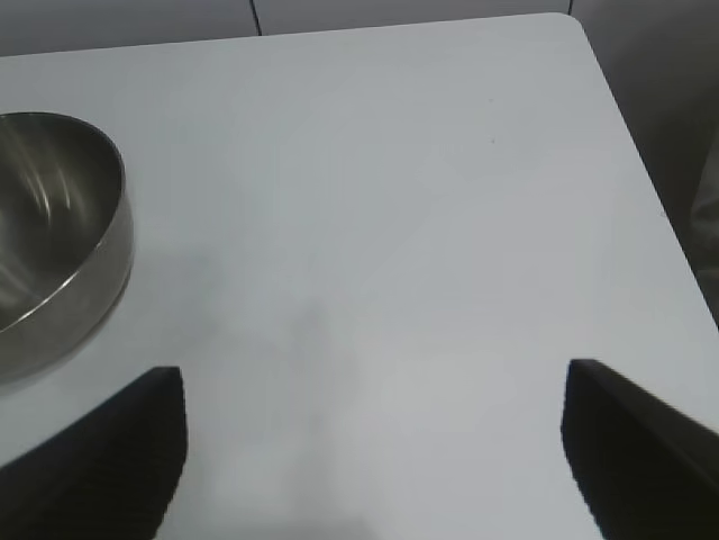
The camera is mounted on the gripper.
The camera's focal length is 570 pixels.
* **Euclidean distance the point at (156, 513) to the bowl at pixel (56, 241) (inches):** 14.8
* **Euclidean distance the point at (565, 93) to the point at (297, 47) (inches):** 10.6
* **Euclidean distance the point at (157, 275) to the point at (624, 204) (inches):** 13.6
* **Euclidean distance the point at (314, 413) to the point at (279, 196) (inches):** 7.4
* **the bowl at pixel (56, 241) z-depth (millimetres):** 428
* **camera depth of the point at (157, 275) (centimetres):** 40.5
